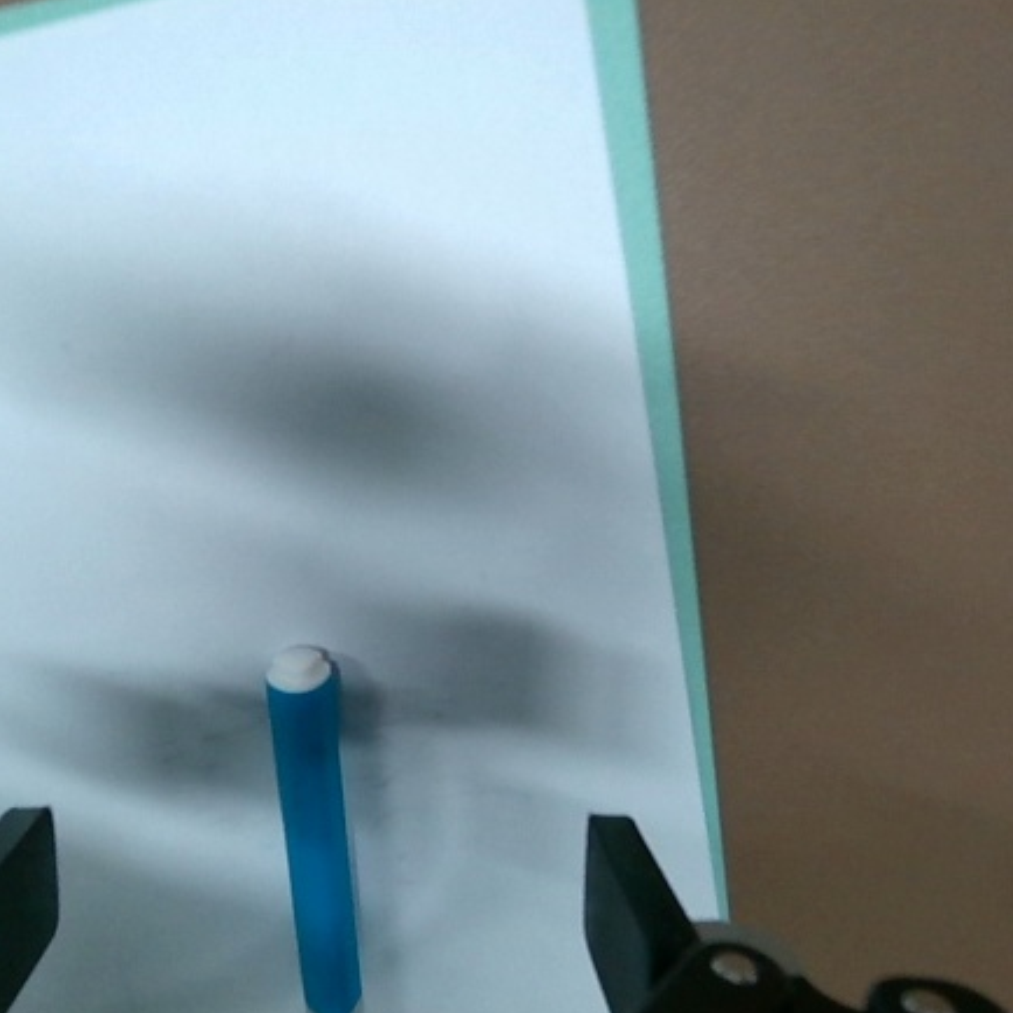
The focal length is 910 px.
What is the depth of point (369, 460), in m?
0.206
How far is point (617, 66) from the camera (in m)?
0.186
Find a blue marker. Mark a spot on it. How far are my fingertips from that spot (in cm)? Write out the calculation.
Where the fingertips would meet: at (328, 836), depth ≈ 16.4 cm
Blue marker: at (311, 855), depth ≈ 21.8 cm
Ahead = object depth - fingertip depth = 21.8 - 16.4 = 5.4 cm
Right of the fingertips ≈ -0.8 cm
Down from the fingertips ≈ 2.4 cm
Distance = √(ahead² + right² + down²) = √(5.4² + (-0.8)² + 2.4²) = 6.0 cm
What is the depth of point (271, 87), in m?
0.187
